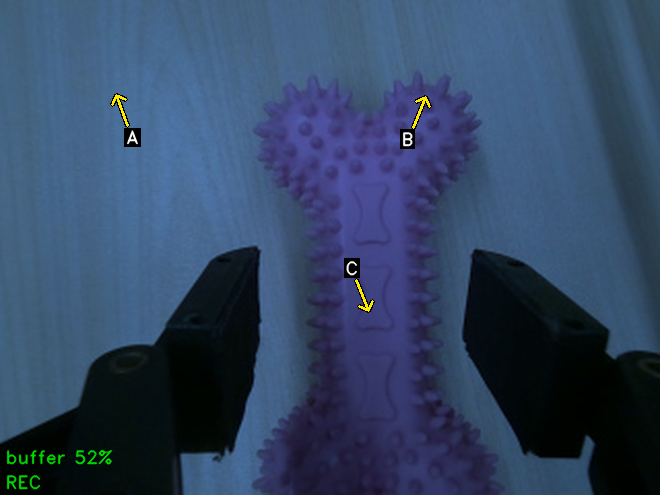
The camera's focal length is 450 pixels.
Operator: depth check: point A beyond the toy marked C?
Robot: Yes.
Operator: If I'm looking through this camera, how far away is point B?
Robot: 12.0 cm.
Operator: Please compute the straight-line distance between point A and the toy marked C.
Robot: 11.2 cm.
